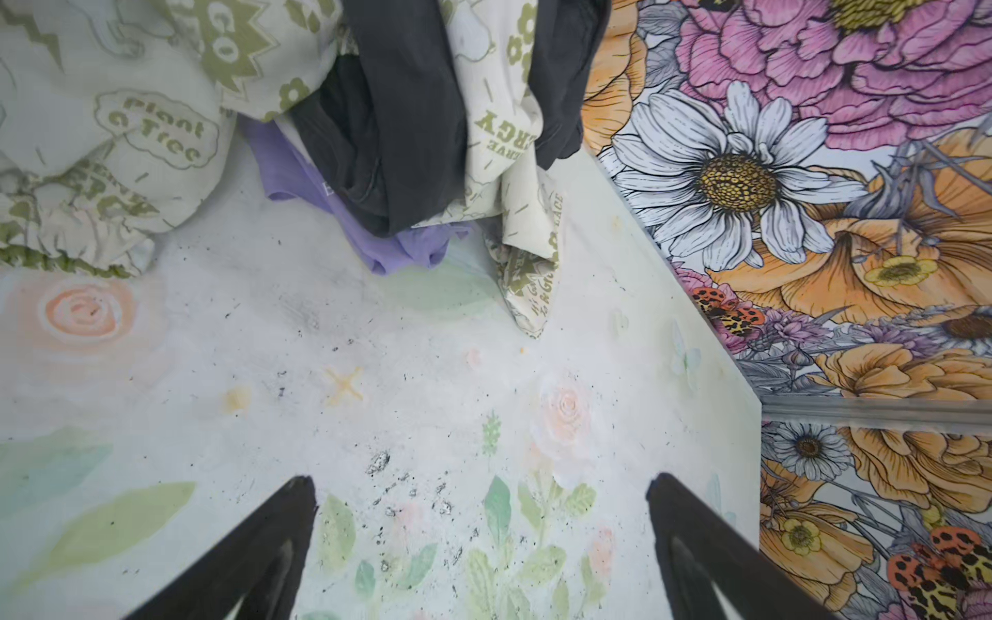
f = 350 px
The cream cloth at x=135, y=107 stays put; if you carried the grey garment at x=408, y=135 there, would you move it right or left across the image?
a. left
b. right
a
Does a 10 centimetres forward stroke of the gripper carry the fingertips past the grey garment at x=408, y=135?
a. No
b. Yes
a
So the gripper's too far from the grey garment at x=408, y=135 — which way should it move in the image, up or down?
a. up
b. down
a
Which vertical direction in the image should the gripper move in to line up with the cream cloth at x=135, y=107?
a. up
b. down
a
